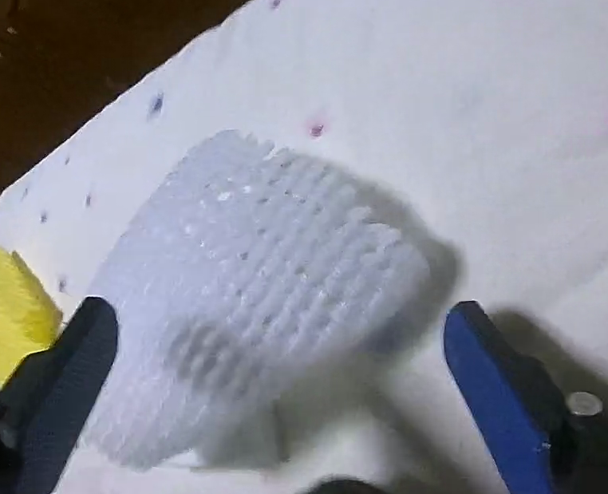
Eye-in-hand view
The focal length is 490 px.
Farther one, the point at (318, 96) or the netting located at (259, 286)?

The point at (318, 96) lies farther out.

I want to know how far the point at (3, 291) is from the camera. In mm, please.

The camera is 316 millimeters from the point at (3, 291).

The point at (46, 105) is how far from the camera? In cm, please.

Maybe 107.0 centimeters.

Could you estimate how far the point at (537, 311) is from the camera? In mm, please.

Somewhere near 118 millimeters.

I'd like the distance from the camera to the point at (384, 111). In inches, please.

Its depth is about 6.3 inches.

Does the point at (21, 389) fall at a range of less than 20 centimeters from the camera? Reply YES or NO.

YES

